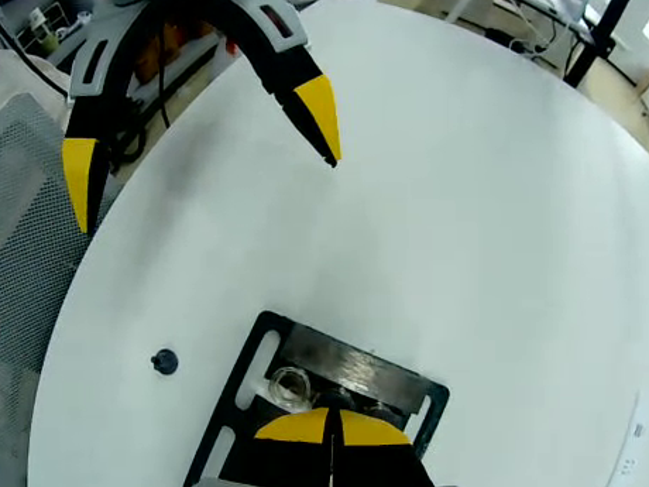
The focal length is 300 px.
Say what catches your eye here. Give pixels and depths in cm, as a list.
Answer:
- vial (288, 387): 13.6 cm

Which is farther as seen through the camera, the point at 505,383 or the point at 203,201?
the point at 203,201

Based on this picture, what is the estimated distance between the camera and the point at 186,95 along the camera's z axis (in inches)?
51.47

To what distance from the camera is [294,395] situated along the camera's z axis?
130 millimetres

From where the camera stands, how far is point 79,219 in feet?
0.364

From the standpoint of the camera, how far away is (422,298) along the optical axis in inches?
7.78

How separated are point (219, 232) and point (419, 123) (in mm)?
205

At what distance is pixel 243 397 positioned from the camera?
0.562ft

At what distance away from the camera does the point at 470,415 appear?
0.165 m

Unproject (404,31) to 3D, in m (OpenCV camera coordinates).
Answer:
(0.111, -0.306, 0.339)

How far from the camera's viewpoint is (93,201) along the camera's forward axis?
117 millimetres

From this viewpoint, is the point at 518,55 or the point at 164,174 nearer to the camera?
the point at 164,174

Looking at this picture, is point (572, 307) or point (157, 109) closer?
point (572, 307)

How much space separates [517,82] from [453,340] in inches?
14.28

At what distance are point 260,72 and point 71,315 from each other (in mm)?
252

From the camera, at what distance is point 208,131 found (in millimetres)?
259

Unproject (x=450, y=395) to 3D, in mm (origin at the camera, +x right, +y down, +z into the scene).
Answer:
(86, 102, 171)

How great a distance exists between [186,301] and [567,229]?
34.2 centimetres
